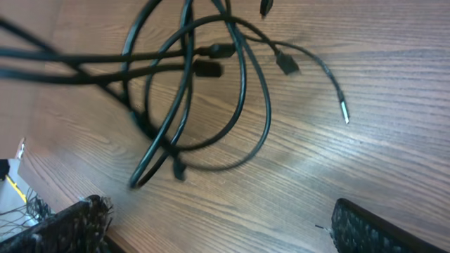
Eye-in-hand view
1. How far does the hand need to go straight ahead to be even with the small plug @ (286, 63)?
approx. 28.9 centimetres
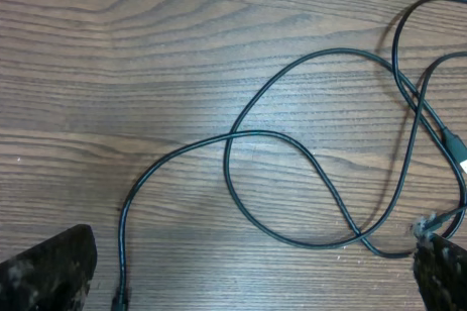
2. How far does the hand need to go straight ahead to be even with the small plug @ (455, 145)?
approx. 19.7 centimetres
